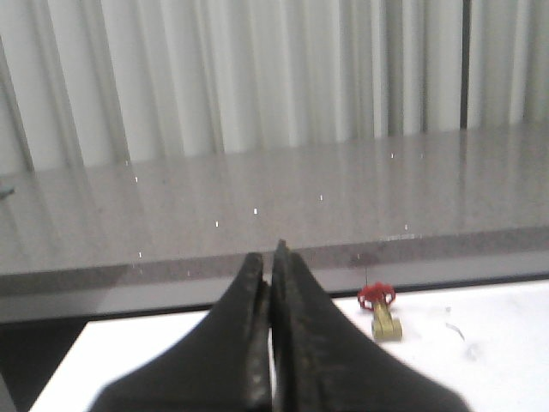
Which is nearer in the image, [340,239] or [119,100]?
[340,239]

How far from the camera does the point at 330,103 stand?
3.906ft

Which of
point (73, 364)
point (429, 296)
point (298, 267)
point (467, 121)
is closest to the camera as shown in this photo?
point (298, 267)

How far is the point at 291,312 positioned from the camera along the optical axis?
8.8cm

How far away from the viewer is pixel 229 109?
3.844 feet

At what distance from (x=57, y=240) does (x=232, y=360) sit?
74.8cm

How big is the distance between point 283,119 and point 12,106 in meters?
0.76

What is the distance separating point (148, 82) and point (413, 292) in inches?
35.04

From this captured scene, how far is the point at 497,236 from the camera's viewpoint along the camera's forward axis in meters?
0.59

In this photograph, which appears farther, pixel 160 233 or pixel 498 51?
pixel 498 51

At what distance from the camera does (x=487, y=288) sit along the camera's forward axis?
2.016 feet

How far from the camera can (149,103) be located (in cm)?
117.9

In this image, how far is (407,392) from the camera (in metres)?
0.06

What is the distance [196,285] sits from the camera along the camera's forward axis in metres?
0.62

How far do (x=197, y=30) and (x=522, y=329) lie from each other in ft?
3.18

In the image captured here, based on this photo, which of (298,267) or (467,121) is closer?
(298,267)

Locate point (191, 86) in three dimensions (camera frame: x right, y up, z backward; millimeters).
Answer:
(-229, 276, -1156)

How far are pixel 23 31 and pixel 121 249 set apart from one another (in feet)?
2.62

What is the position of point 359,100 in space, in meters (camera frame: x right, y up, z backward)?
(0.242, 0.246, -1.204)

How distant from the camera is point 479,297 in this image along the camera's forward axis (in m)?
0.60

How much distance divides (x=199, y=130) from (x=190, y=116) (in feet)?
0.16

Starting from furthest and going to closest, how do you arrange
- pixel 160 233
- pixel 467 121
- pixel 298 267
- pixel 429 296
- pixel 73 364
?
pixel 467 121 > pixel 160 233 > pixel 429 296 > pixel 73 364 > pixel 298 267

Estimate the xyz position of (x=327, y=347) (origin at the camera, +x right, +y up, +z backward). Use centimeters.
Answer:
(0.9, -2.8, -7.3)
